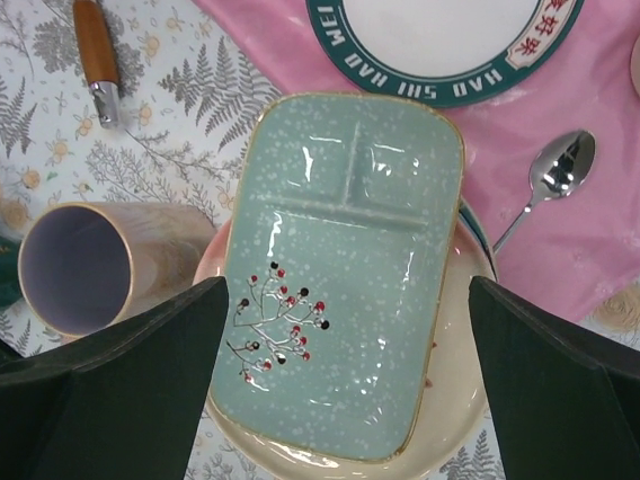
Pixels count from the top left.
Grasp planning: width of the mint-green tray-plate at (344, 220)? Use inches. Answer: 5.2 in.
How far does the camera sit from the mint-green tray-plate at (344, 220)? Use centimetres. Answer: 26.8 cm.
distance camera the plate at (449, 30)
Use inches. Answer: 12.8 in.
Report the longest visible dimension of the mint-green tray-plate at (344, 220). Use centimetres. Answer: 21.5 cm.
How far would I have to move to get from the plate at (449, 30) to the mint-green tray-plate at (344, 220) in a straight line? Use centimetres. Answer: 17.0 cm.
